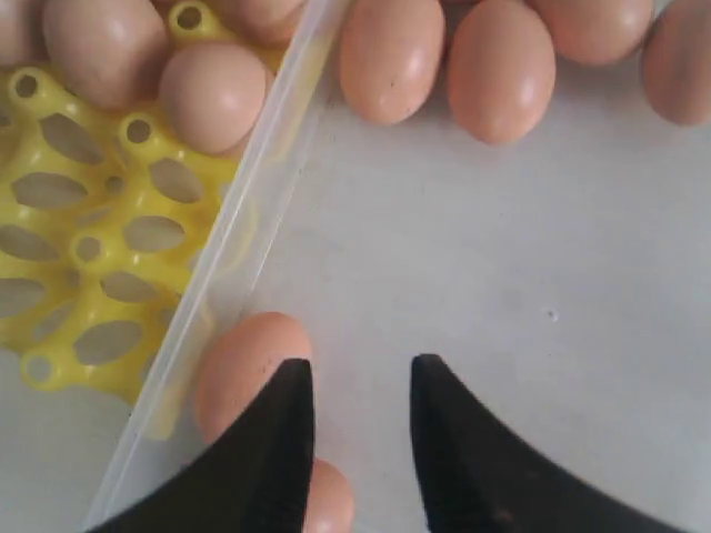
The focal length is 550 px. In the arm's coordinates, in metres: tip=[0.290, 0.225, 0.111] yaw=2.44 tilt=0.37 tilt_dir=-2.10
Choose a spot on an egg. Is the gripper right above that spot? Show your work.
Egg: pixel (502, 56)
Spot straight below the gripper: (369, 324)
Gap right in the image ≈ 0.048 m
Gap up in the image ≈ 0.109 m
Image right, in the arm's axes = (cos(yaw), sin(yaw)) = (cos(2.44), sin(2.44)) = (-0.764, 0.645)
Image up, in the arm's axes = (-sin(yaw), cos(yaw)) = (-0.645, -0.764)
Move = gap right * image right + gap up * image up = 0.048 * (-0.764, 0.645) + 0.109 * (-0.645, -0.764) = (-0.107, -0.052) m
New position = tip + move = (0.290, 0.225) + (-0.107, -0.052) = (0.183, 0.173) m
Distance to move = sqrt((-0.107)^2 + (-0.052)^2) = 0.119 m
Lined up (within 0.02 m)? 0.119 >= 0.02, so no
